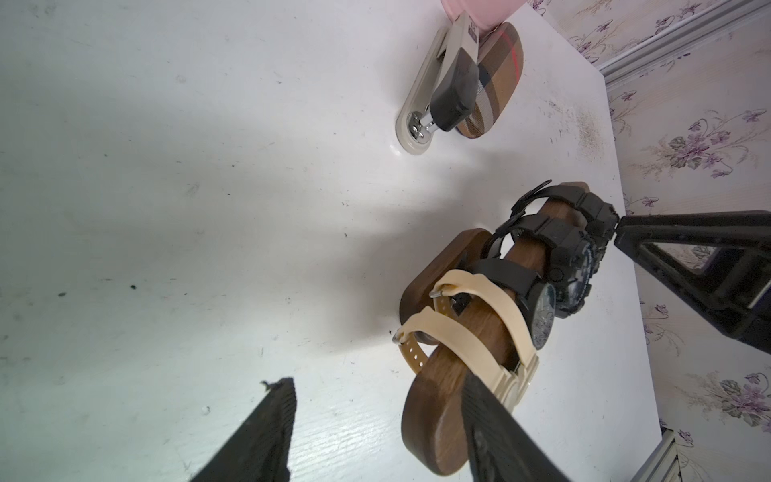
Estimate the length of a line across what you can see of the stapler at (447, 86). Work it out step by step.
Actual size ≈ 13.6 cm
Edges: (416, 154), (476, 25)
Size in the image = sqrt((476 - 416)^2 + (154 - 25)^2) = 142 px
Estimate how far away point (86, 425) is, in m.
0.119
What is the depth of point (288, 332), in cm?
17.0
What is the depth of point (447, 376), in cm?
12.8
